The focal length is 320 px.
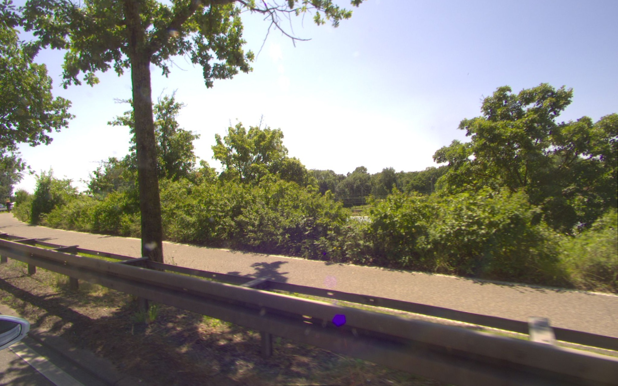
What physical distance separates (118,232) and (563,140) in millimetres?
14943

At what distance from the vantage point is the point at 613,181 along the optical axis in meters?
8.84

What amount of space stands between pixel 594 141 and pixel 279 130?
9471 millimetres

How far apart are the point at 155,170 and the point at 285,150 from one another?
7.67 meters

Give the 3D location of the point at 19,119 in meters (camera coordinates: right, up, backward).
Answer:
(-10.58, 2.80, -11.52)

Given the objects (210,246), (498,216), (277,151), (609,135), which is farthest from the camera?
(277,151)

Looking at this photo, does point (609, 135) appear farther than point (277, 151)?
No

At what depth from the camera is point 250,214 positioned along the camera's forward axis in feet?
26.7

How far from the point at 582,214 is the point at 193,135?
15.4 meters

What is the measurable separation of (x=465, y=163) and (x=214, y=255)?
26.4ft

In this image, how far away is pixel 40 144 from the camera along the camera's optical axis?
40.9 ft

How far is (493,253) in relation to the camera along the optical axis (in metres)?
5.18

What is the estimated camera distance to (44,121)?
12908 mm

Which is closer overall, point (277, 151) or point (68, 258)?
point (68, 258)

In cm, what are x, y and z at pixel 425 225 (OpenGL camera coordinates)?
(210, -46, -571)

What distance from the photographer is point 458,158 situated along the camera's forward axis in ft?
34.5

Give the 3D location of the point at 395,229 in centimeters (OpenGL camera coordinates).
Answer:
(161, -55, -592)

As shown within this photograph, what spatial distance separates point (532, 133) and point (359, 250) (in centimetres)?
712

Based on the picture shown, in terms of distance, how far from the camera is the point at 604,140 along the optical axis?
8105 mm

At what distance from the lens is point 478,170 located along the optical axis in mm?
11015

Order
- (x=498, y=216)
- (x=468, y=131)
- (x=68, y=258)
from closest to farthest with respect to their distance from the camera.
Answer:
(x=68, y=258)
(x=498, y=216)
(x=468, y=131)

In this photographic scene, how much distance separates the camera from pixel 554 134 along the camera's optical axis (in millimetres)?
9361

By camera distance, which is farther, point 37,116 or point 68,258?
point 37,116
